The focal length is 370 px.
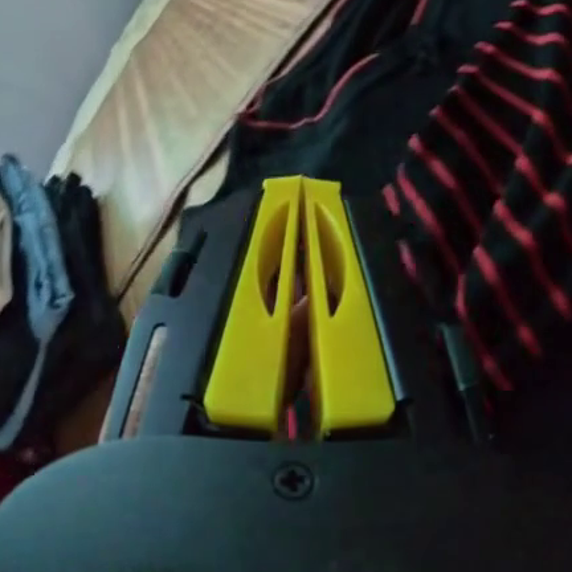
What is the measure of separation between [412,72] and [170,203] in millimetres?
279

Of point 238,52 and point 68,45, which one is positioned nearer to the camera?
point 238,52

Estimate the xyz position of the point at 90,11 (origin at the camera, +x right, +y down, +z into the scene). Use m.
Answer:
(-0.919, -1.178, 1.228)

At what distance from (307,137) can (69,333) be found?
0.310m

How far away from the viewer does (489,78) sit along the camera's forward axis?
0.507 ft

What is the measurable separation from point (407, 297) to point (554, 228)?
0.323 feet

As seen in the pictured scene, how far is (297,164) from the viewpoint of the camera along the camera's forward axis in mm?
254

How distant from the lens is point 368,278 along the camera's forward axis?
0.088m

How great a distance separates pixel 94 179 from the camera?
0.649 m

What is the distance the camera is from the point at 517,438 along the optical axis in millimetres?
138

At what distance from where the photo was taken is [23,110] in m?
1.388

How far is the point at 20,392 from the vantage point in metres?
0.369

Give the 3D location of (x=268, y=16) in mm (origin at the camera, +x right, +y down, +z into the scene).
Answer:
(-22, -285, 327)

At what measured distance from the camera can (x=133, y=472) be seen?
0.178 ft

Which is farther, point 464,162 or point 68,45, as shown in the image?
point 68,45

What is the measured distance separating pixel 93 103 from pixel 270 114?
874 millimetres

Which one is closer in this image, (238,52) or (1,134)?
(238,52)

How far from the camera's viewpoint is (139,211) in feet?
1.441

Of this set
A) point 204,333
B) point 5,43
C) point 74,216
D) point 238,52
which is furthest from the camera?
point 5,43

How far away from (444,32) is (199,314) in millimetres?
228

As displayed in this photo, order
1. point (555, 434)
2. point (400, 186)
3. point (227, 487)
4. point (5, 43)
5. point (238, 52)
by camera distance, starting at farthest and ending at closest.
point (5, 43) > point (238, 52) > point (400, 186) > point (555, 434) > point (227, 487)

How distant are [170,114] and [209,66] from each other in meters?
0.087

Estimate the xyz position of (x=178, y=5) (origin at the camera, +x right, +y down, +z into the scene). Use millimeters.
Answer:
(-232, -557, 594)
